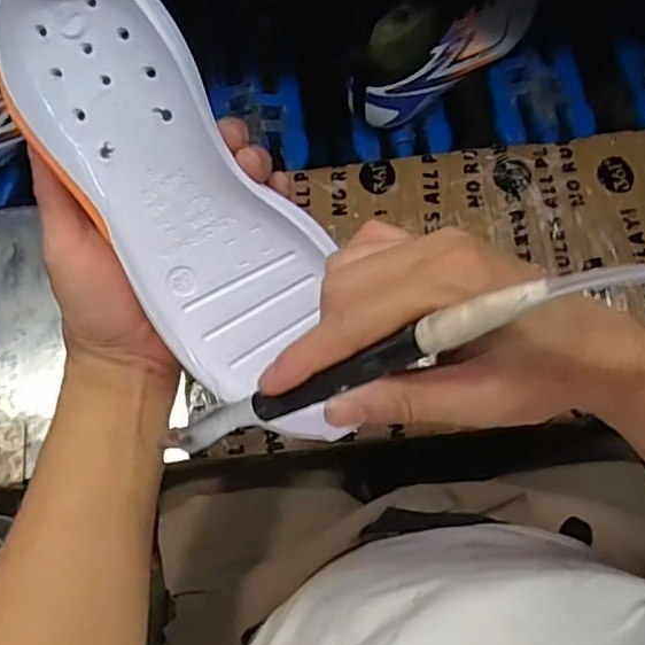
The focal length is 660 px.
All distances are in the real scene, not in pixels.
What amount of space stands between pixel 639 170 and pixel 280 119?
0.330 meters

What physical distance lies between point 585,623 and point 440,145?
454 millimetres

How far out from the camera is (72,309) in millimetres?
331

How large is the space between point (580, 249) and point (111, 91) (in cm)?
39.2

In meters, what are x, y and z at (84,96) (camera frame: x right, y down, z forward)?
(-0.116, -0.110, 0.319)

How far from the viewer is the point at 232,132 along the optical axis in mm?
320

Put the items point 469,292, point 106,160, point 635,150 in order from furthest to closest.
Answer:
point 635,150 > point 106,160 > point 469,292

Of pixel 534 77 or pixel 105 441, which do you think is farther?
pixel 534 77

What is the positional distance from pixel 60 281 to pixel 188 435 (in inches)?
4.20

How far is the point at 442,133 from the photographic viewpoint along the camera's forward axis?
0.637 m

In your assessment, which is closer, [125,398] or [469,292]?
[469,292]

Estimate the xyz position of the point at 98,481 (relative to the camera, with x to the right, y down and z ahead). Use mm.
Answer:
(-113, 80, 334)

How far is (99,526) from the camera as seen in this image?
1.074 ft

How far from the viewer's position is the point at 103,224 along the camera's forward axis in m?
0.319

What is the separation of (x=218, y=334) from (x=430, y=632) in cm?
17.5

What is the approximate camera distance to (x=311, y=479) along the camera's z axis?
0.585m

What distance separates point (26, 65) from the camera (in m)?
0.309

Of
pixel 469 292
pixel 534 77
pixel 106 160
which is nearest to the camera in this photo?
pixel 469 292

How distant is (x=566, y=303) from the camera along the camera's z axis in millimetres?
260

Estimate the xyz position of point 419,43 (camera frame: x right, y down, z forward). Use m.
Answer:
(0.084, -0.243, 0.569)

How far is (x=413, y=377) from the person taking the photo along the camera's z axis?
0.258m

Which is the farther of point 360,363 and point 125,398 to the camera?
point 125,398

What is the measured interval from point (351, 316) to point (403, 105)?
397 mm
